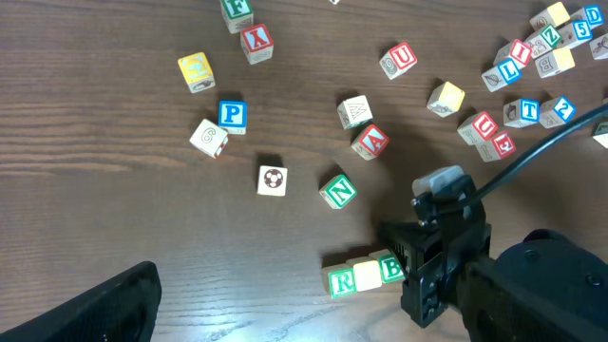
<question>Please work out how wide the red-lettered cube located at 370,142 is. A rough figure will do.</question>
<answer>4 cm</answer>
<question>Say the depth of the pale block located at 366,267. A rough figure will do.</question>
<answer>35 cm</answer>
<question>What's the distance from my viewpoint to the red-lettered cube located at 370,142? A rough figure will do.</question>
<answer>37 cm</answer>
